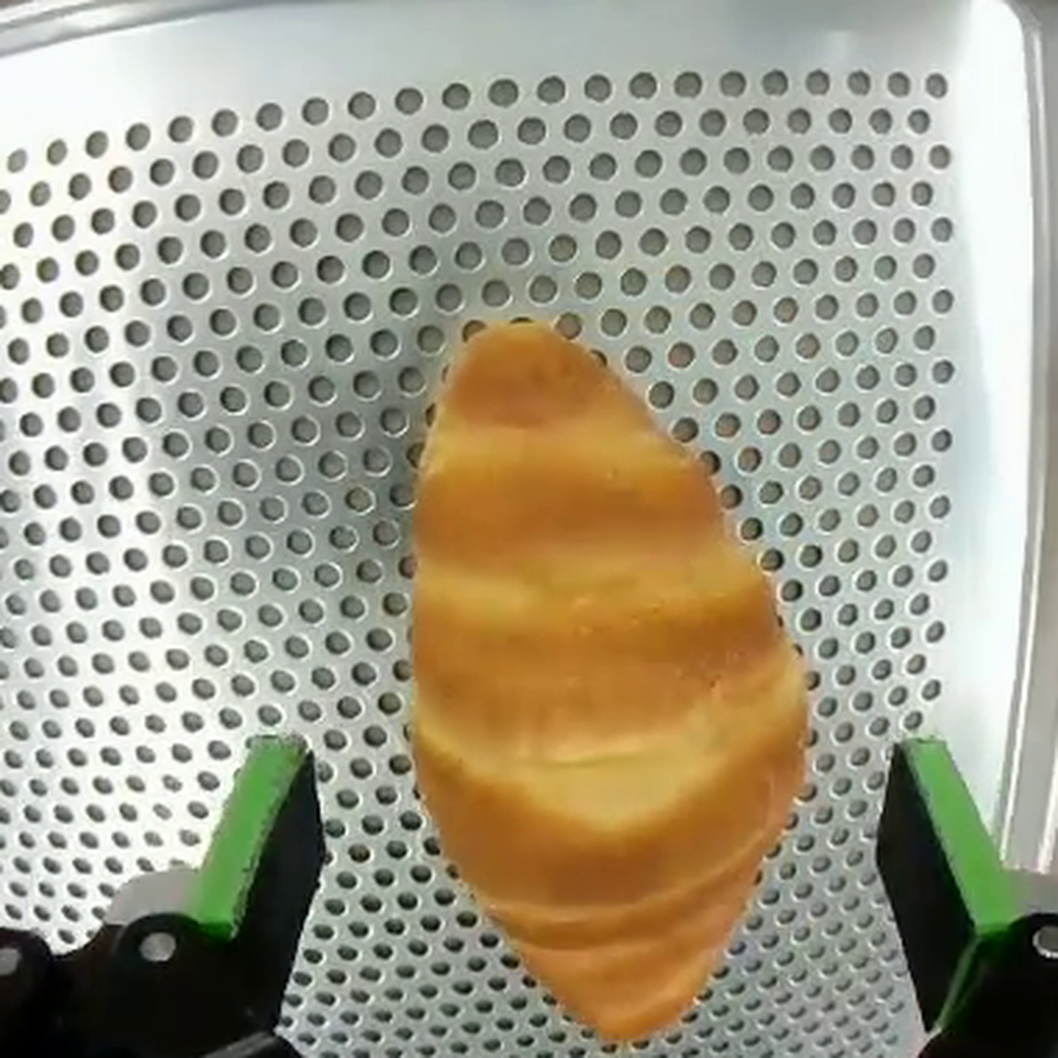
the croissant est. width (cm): 6.5
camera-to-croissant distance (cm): 14.7
